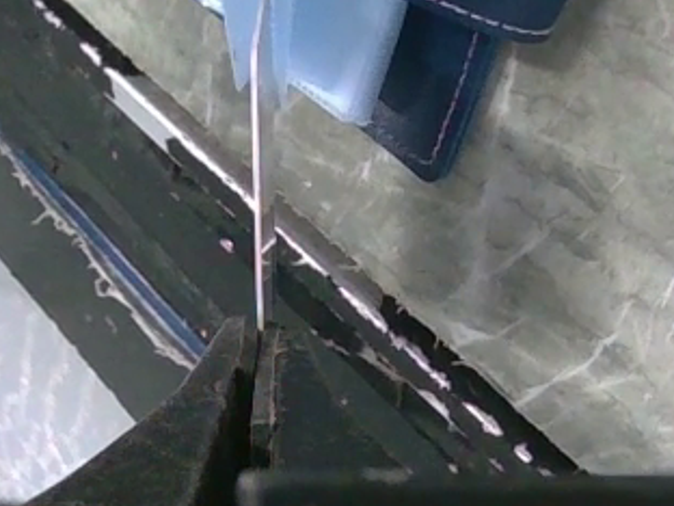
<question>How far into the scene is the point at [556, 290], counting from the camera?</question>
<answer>18.5 cm</answer>
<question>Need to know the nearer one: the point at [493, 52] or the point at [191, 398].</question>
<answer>the point at [191, 398]</answer>
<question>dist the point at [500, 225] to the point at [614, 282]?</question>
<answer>2.6 cm</answer>
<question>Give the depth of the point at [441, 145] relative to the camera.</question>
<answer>18.8 cm</answer>
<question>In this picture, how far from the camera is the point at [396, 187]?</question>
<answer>20.7 cm</answer>
